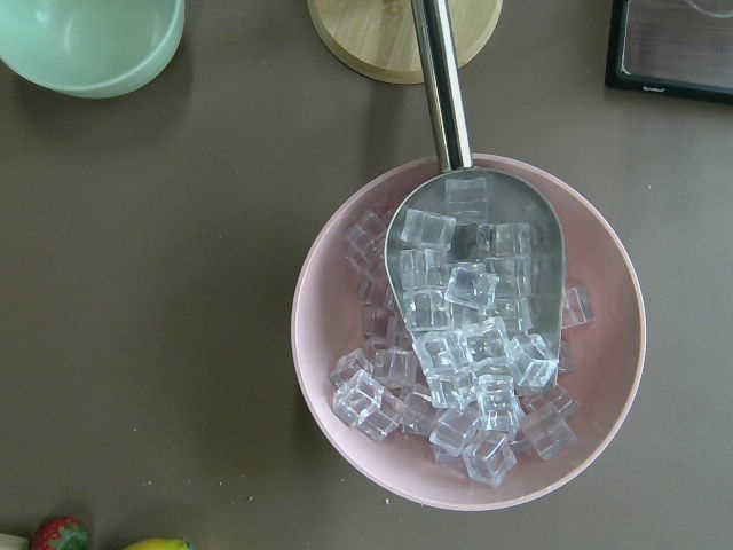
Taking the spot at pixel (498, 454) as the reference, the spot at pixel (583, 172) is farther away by 94 mm.
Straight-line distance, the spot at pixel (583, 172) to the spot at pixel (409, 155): 133 mm.
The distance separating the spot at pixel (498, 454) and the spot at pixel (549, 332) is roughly 77 mm.
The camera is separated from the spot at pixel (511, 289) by 306 mm.
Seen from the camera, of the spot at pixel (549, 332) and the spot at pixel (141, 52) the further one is the spot at pixel (141, 52).
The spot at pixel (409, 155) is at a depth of 403 mm.
